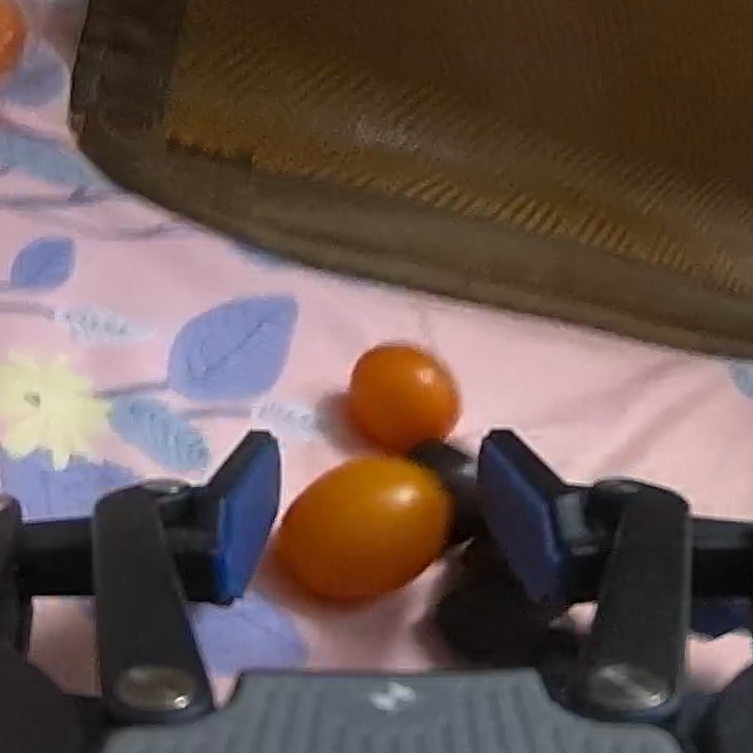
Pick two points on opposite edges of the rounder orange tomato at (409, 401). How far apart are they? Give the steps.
Actual size ≈ 2.9 cm
Edges: (349, 386), (460, 414)
Size in pixels = √((460 - 349)² + (414 - 386)²) = 114 px
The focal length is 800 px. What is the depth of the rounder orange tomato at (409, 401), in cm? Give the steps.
Distance from the camera = focal length · actual size / size in pixels = 800 · 2.9 / 114 = 20.4 cm
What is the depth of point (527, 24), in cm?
30.2
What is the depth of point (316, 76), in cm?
30.2
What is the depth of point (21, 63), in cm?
25.6
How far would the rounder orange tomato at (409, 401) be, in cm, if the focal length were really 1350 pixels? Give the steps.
Distance from the camera = focal length · actual size / size in pixels = 1350 · 2.9 / 114 = 34.3 cm
